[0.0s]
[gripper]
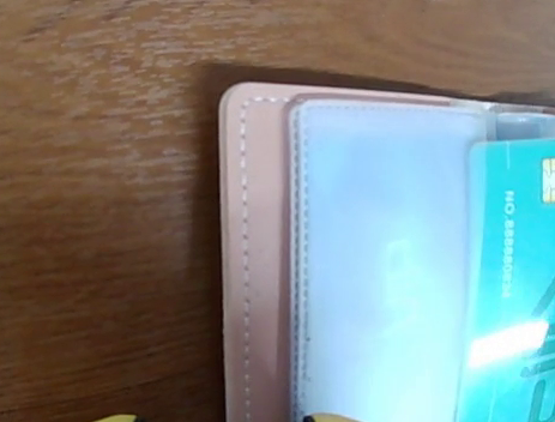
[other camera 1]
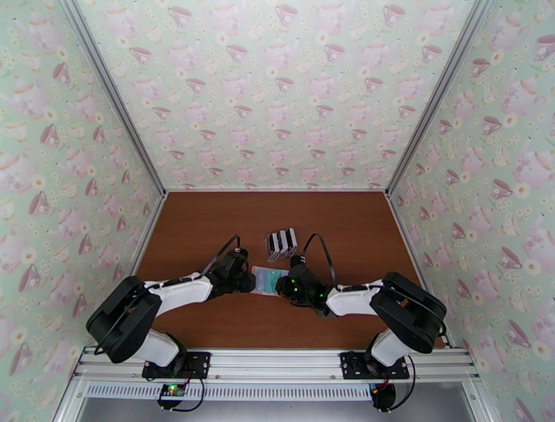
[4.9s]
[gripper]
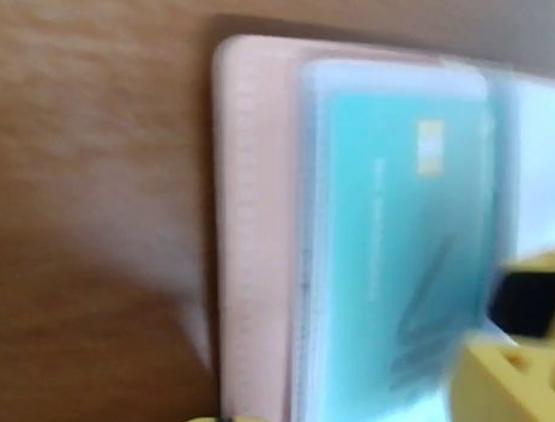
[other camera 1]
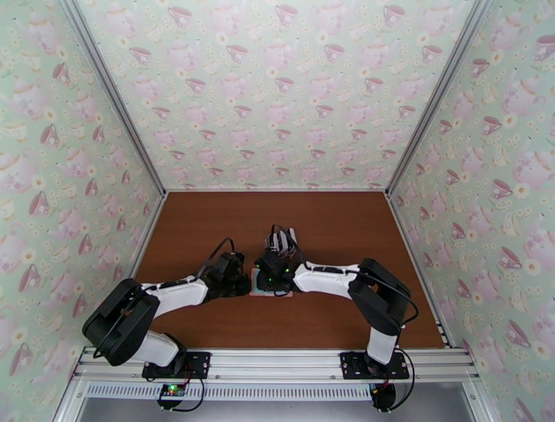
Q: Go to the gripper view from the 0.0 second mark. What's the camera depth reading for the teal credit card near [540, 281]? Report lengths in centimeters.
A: 11.0
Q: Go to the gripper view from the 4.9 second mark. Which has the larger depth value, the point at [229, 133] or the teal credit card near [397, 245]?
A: teal credit card near [397, 245]
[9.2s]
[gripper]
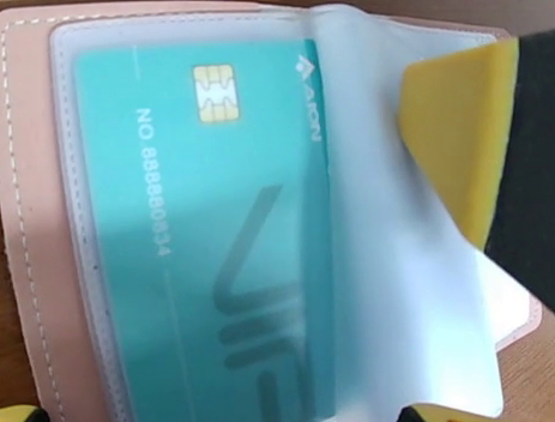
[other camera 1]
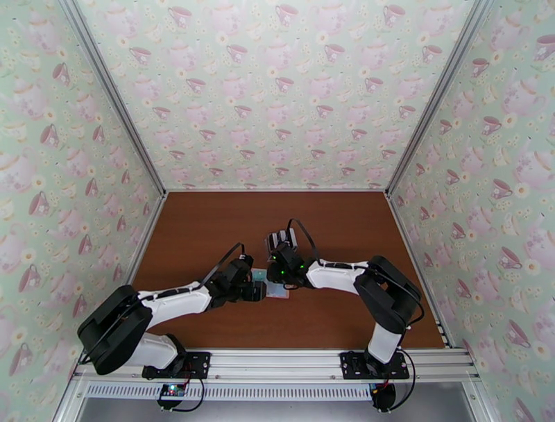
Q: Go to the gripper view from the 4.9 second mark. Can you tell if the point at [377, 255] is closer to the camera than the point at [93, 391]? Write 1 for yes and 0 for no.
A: 0
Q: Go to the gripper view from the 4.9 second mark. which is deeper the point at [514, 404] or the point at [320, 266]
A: point at [320, 266]
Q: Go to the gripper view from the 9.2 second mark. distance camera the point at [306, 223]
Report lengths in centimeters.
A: 10.9
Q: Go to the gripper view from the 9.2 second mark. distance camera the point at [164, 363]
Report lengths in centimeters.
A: 9.6
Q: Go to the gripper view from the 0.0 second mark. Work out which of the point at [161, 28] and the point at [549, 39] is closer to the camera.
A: point at [161, 28]
